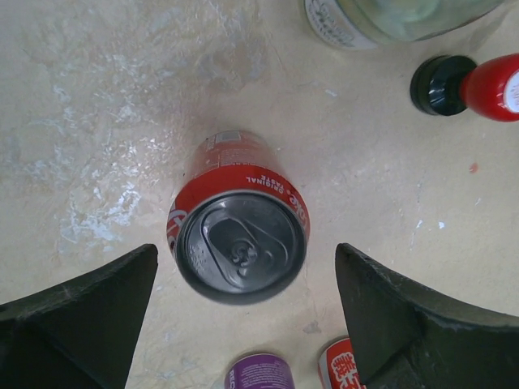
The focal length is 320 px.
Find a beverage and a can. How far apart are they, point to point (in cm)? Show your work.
Beverage: pixel (361, 24), depth ≈ 13.2 cm
Can: pixel (238, 228), depth ≈ 12.7 cm
Difference in the image plane ≈ 10.0 cm
Depth difference = 13.2 − 12.7 = 0.5 cm
Distance = √(difference in the image plane² + depth difference²) = √(10.0² + 0.5²) = 10.0 cm
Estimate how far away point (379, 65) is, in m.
0.223
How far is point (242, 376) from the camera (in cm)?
27.8
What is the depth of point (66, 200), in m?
0.228
